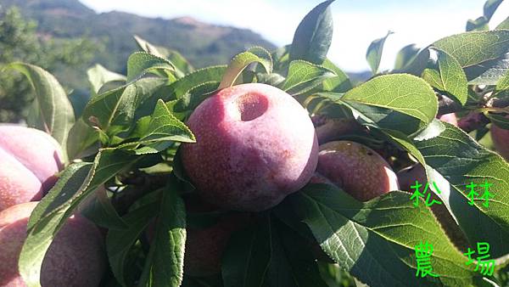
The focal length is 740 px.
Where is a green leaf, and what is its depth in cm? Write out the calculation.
Pixel: (395, 100)
Edge pixels: (344, 94), (437, 106)
Size in the image = √((437 − 344)² + (106 − 94)²) = 94 px
True size ≈ 3.9 cm
Distance from the camera = focal length × true size ÷ size in the image = 740 × 3.9 ÷ 94 = 30.7 cm
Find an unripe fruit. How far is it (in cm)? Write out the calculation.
Pixel: (249, 148)
Edge pixels: (187, 170), (312, 126)
Size in the image = √((312 − 187)² + (170 − 126)²) = 133 px
True size ≈ 5.4 cm
Distance from the camera = focal length × true size ÷ size in the image = 740 × 5.4 ÷ 133 = 30.0 cm
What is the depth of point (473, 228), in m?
0.31
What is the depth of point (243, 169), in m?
0.29
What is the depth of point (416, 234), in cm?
29.2
